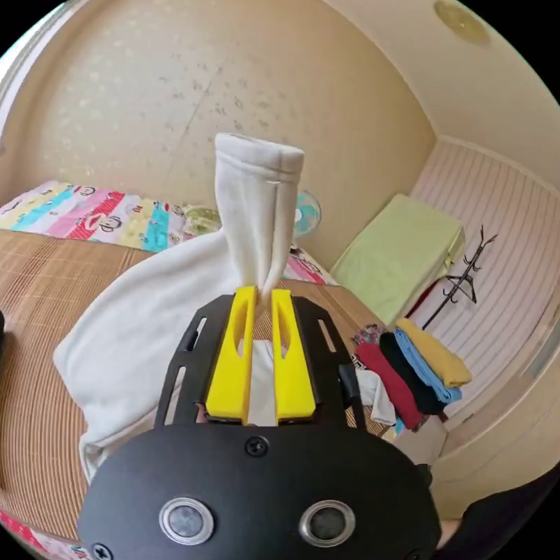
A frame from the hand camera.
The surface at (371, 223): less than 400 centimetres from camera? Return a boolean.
true

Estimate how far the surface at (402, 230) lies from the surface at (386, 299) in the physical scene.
82 centimetres

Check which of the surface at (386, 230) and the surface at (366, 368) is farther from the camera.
the surface at (386, 230)

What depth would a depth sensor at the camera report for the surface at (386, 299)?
194 centimetres

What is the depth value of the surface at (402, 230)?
200 centimetres

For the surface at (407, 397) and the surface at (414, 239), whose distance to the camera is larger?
the surface at (414, 239)

